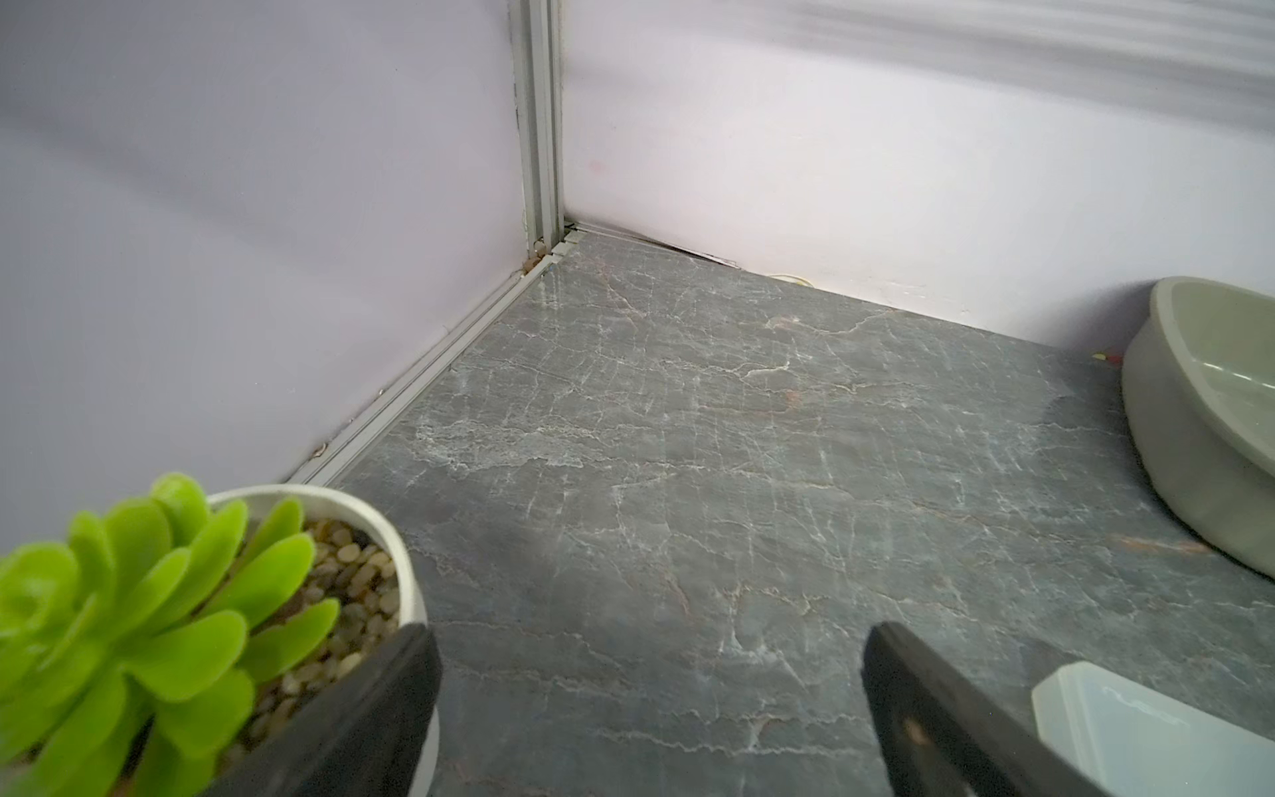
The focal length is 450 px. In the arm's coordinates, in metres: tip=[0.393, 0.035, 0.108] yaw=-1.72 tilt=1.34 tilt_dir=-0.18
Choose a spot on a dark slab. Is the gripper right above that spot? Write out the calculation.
Dark slab: pixel (714, 466)
Spot straight below the gripper: (616, 770)
Error right in the image ≈ 0.051 m
Error up in the image ≈ 0.131 m
Image right, in the arm's axes = (cos(yaw), sin(yaw)) = (cos(-1.72), sin(-1.72)) = (-0.149, -0.989)
Image up, in the arm's axes = (-sin(yaw), cos(yaw)) = (0.989, -0.149)
Move = error right × image right + error up × image up = 0.051 × (-0.149, -0.989) + 0.131 × (0.989, -0.149) = (0.122, -0.070) m
Target = tip + move = (0.393, 0.035) + (0.122, -0.070) = (0.515, -0.035) m
Distance to move = √(0.122² + (-0.070)²) = 0.141 m
Lined up (within 0.02 m)? 0.141 ≥ 0.02, so no
